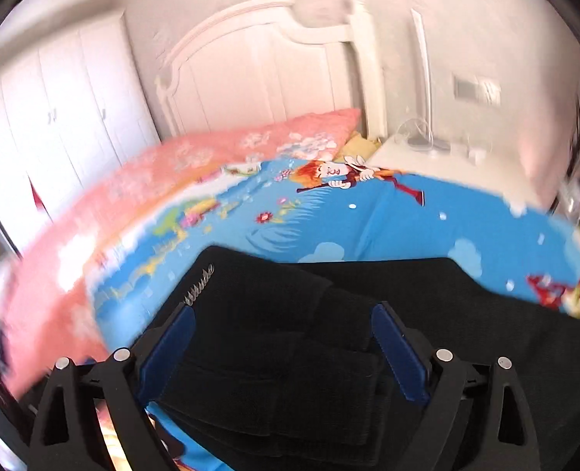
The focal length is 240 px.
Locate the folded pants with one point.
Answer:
(290, 352)

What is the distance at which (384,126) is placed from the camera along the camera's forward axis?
0.755m

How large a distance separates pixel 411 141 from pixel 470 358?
0.689 meters

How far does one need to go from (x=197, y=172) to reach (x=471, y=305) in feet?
2.659

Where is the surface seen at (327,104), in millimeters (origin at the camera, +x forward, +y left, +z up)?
(827, -147, 510)

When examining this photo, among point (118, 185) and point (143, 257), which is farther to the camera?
point (118, 185)

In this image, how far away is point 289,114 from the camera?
0.956m

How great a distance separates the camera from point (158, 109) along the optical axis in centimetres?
159.6

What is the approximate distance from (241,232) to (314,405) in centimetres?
30.1

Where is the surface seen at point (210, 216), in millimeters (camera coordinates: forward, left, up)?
(492, 171, 41)

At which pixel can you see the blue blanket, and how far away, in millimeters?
(378, 224), 344 millimeters

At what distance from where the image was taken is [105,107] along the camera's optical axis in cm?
137.8

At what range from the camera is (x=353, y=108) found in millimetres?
763

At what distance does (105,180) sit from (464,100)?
186.5 centimetres

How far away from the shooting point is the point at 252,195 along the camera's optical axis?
51.9 cm

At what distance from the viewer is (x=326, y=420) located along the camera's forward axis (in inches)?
5.91

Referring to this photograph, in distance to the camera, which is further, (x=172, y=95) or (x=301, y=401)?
(x=172, y=95)

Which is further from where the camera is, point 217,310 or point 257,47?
point 257,47

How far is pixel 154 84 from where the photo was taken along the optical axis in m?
1.409

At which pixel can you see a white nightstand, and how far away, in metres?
[430,155], 0.582 metres
